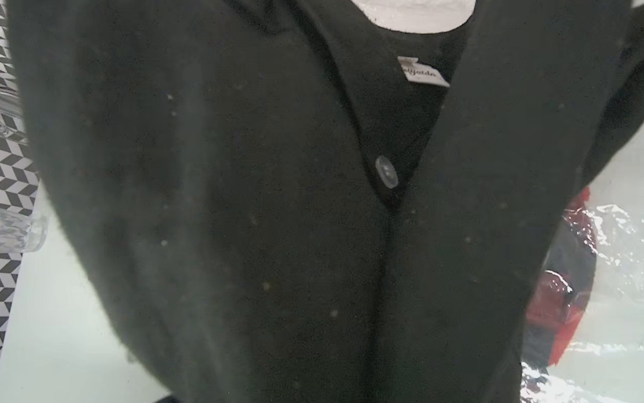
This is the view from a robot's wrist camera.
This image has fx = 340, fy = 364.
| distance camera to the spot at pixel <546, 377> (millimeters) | 270 |
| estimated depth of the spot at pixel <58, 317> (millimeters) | 538 |
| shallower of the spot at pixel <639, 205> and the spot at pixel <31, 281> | spot at pixel <639, 205> |
